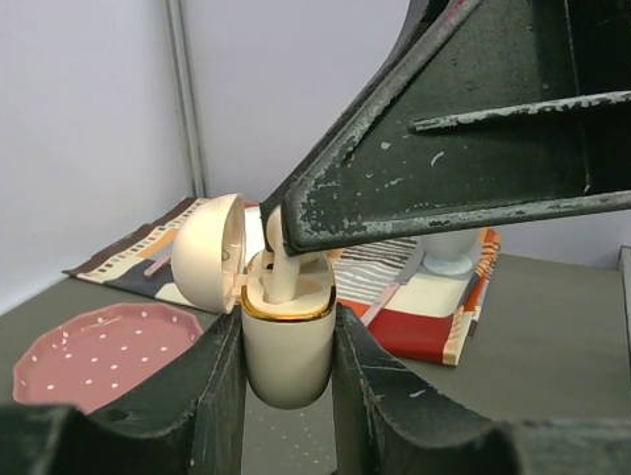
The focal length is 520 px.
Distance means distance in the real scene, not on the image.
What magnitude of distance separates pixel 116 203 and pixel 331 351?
0.791m

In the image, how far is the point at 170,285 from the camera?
0.685 m

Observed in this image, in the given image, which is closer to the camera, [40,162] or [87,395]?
[87,395]

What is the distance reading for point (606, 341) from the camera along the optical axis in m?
0.559

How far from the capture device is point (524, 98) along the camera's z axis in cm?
12.0

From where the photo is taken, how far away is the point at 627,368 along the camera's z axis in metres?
0.519

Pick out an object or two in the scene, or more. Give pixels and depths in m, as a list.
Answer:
- cream charging case (286, 346): 0.113 m

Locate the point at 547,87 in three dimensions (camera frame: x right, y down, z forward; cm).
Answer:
(5.3, -3.4, 12.2)

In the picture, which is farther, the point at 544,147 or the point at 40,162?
the point at 40,162

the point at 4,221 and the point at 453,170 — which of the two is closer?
the point at 453,170

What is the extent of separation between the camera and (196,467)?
0.066 meters

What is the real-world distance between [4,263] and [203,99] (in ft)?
1.470

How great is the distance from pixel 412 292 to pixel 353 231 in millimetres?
560

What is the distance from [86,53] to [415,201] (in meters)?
0.768

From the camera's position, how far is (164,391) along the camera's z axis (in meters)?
0.085

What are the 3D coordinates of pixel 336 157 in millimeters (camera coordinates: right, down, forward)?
(4, -17, 108)

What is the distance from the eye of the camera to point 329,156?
0.108 meters

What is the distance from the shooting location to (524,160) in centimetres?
11.9
